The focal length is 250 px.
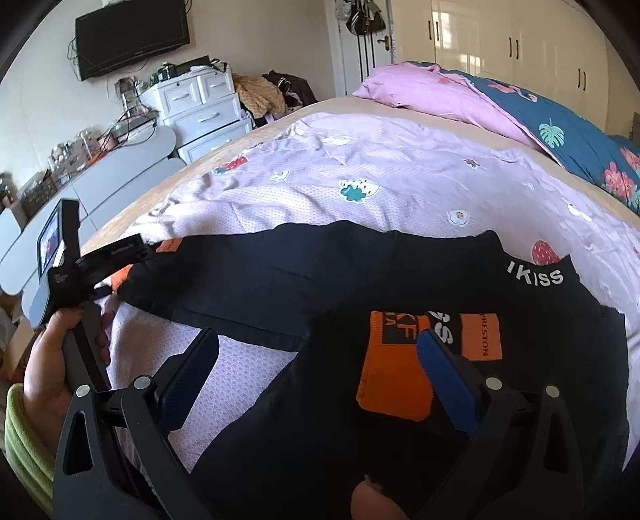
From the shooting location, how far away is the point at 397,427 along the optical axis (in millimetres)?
133

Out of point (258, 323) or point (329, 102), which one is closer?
point (258, 323)

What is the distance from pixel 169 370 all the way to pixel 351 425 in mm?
121

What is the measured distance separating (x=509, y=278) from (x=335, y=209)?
237 millimetres

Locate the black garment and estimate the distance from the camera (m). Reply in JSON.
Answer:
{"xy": [280, 280], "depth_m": 0.231}

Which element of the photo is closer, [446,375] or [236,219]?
[446,375]

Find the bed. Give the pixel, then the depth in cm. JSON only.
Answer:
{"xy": [360, 176], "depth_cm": 38.4}

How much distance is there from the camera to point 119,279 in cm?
26.1

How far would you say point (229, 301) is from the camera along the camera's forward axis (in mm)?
223

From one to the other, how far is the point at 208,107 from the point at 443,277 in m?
1.54

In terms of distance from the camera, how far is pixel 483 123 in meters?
0.71

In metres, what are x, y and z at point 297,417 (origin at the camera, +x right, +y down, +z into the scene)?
(-0.014, 0.103, 0.140)

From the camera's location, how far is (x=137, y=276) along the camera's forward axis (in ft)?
0.86

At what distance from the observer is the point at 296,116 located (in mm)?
813

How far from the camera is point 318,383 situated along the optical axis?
0.16 m

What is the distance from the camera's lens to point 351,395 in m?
0.15

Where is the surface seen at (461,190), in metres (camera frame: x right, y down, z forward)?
(0.238, -0.121, 0.347)

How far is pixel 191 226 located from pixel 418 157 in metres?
0.43

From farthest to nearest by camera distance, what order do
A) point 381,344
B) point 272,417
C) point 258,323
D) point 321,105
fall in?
point 321,105
point 258,323
point 381,344
point 272,417
